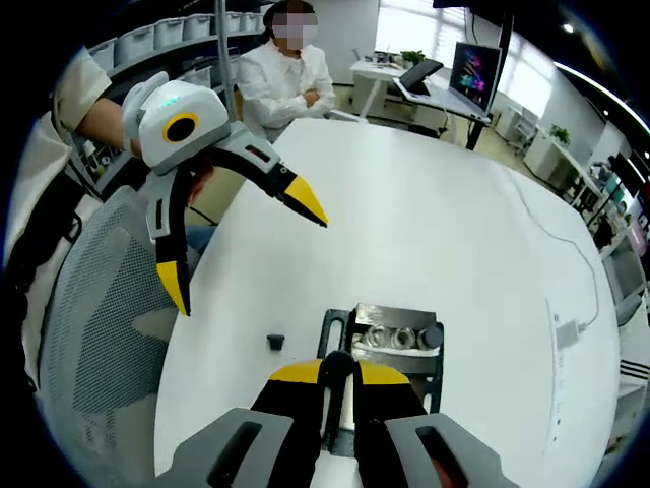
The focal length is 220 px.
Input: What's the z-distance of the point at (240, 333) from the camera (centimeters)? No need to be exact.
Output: 21cm.
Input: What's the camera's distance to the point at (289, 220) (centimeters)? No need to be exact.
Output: 30cm.
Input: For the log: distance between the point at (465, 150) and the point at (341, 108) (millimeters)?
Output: 2807mm.
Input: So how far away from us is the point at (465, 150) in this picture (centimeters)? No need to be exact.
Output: 48cm.
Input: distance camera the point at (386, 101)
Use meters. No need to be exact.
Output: 2.91m.
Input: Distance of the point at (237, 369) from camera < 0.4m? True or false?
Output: True.
